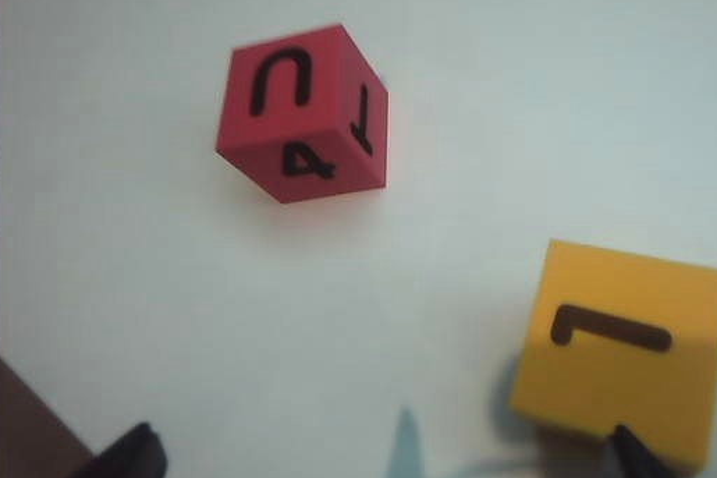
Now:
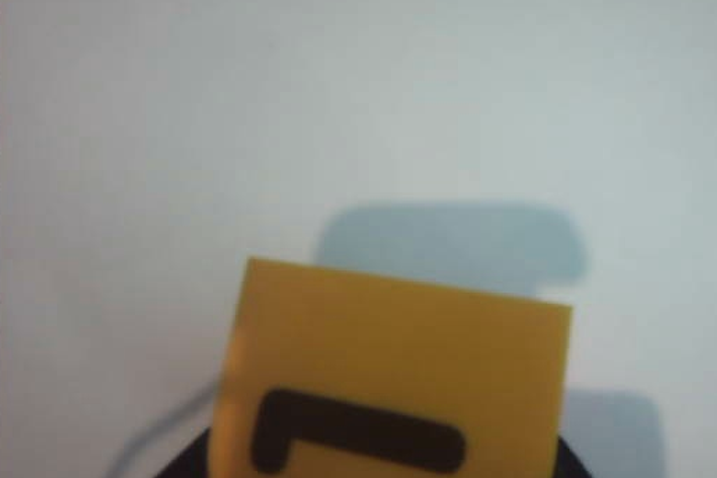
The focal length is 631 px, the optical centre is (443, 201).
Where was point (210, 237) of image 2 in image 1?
[180, 112]
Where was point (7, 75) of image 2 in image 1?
[52, 79]
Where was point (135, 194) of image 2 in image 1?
[134, 107]
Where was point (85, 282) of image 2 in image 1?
[113, 161]
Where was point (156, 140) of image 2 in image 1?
[142, 76]
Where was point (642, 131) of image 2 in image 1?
out of view
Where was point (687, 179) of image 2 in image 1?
out of view
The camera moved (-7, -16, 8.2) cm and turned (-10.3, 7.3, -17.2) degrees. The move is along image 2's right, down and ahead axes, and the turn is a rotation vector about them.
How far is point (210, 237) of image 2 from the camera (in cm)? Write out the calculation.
Match in image 1: (180, 112)
Lens distortion: small
Corrected for the turn = (180, 112) rotated by (10.3, -7.3, 17.2) degrees = (124, -114)
Shift in y = -114 - 237 = -351 px
Pixels from centre = -114 - 201 = -315 px
Depth = (focal length × move down - pixels from centre × move ahead) / shift = (631 × (-16) - (-315) × 8.2) / (-351) = (-10096 - (-2583)) / (-351) = -7513 / (-351) = 21.4 cm
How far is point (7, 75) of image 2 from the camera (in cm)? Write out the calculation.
Match in image 1: (52, 79)
Lens distortion: small
Corrected for the turn = (52, 79) rotated by (10.3, -7.3, 17.2) degrees = (-21, -207)
Shift in y = -207 - 75 = -282 px
Pixels from centre = -207 - 201 = -408 px
Depth = (focal length × move down - pixels from centre × move ahead) / shift = (631 × (-16) - (-408) × 8.2) / (-282) = (-10096 - (-3345.6)) / (-282) = -6750.4 / (-282) = 23.9 cm
